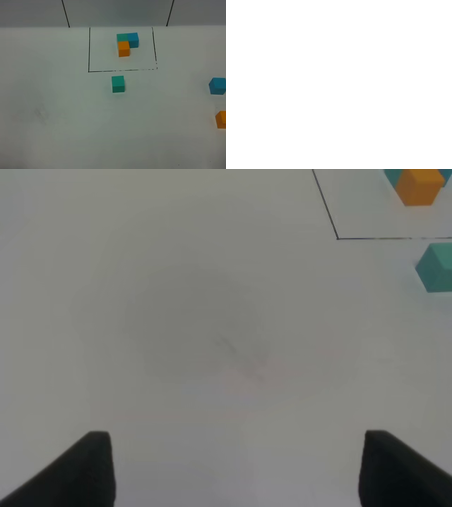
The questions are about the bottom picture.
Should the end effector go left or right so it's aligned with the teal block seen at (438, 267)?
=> Right, no doubt.
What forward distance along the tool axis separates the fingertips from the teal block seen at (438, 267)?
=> The teal block seen at (438, 267): 0.240m.
